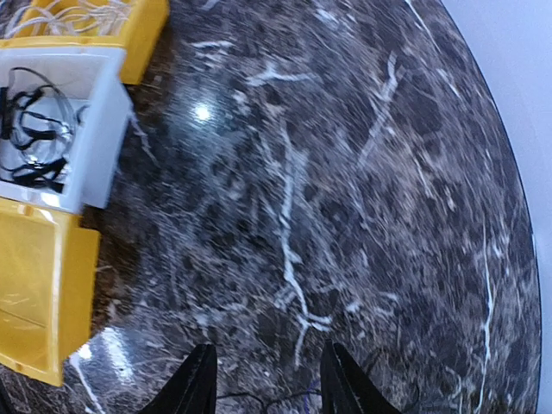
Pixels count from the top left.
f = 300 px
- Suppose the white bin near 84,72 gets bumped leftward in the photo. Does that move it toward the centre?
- No.
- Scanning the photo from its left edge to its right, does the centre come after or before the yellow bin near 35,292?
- After.
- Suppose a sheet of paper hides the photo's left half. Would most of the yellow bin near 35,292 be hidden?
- Yes.
